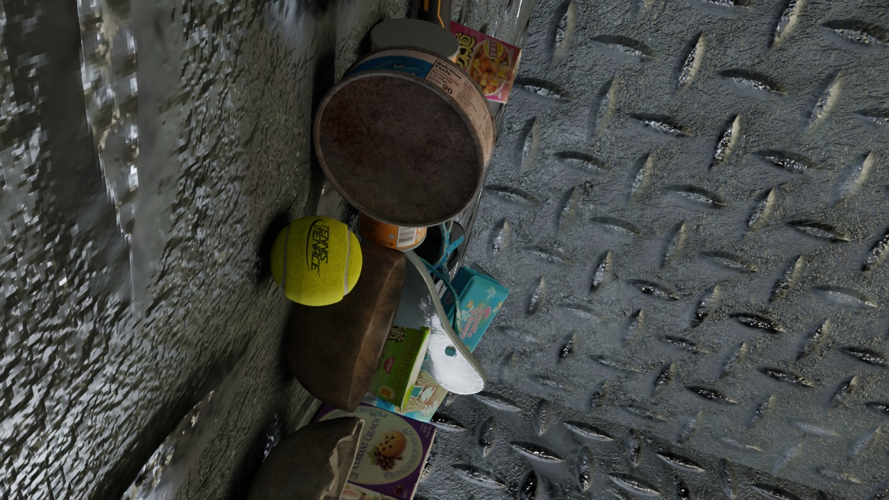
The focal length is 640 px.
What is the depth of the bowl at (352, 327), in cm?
61.7
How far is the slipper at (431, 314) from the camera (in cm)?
77.6
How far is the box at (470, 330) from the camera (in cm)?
90.4
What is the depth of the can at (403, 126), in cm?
47.6
